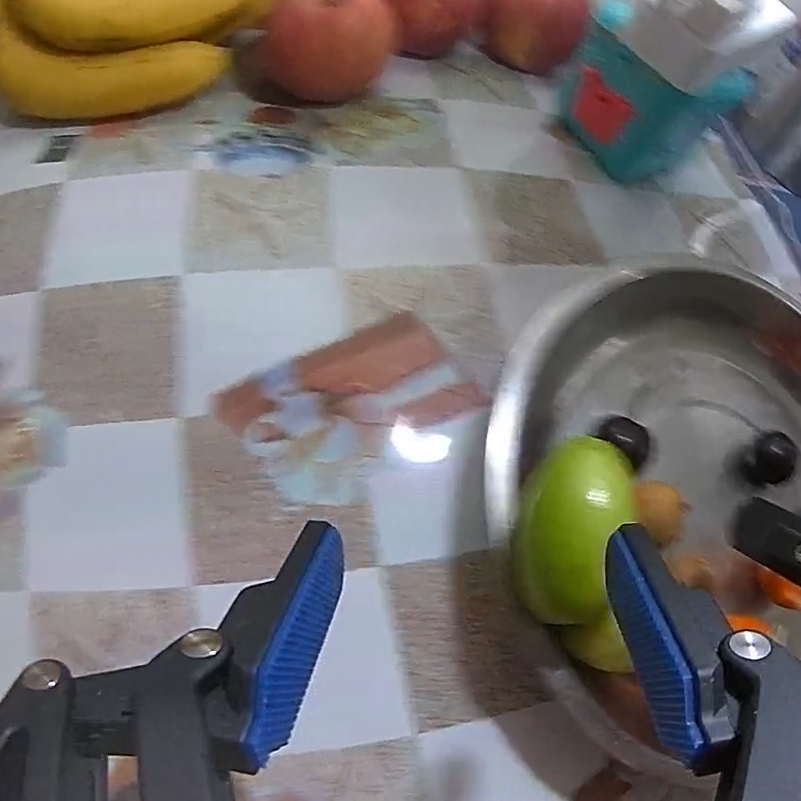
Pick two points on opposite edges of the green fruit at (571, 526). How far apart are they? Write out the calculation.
True span ≈ 5.5 cm
Endpoints: (542, 620), (599, 440)
Span in the image = √((599 - 542)² + (620 - 440)²) = 189 px
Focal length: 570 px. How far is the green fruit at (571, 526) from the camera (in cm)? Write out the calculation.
Depth = focal length × true span / span in the image = 570 × 5.5 / 189 = 16.6 cm
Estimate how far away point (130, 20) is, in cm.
20.3
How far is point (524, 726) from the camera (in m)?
0.178
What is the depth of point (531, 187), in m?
0.288
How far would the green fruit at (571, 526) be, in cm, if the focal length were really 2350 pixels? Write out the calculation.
Depth = focal length × true span / span in the image = 2350 × 5.5 / 189 = 68.4 cm
